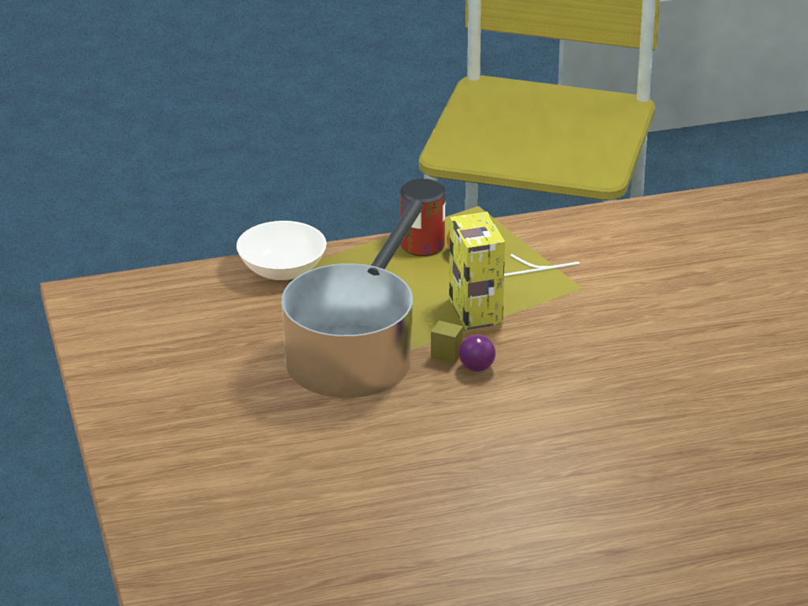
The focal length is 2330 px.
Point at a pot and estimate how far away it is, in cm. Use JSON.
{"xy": [350, 312], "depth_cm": 367.0}
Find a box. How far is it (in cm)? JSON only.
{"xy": [476, 271], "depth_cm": 361.9}
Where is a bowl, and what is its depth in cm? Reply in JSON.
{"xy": [281, 248], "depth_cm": 385.7}
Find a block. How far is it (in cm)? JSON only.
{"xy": [446, 342], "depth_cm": 358.4}
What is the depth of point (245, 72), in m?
6.16
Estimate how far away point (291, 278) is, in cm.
378.2
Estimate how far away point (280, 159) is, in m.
5.78
